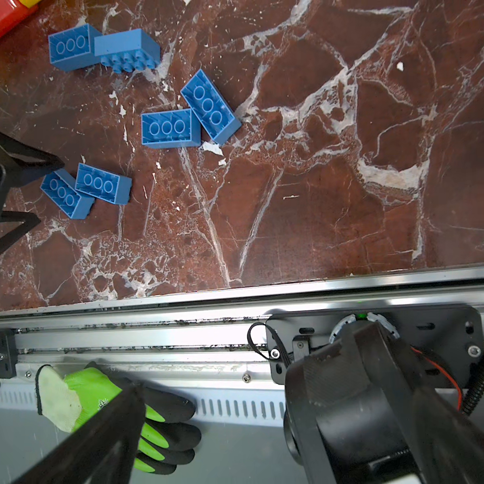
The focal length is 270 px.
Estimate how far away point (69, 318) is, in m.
0.39
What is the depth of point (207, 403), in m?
0.33
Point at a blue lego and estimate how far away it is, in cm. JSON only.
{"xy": [209, 106], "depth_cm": 29.1}
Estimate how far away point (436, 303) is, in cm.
24.9
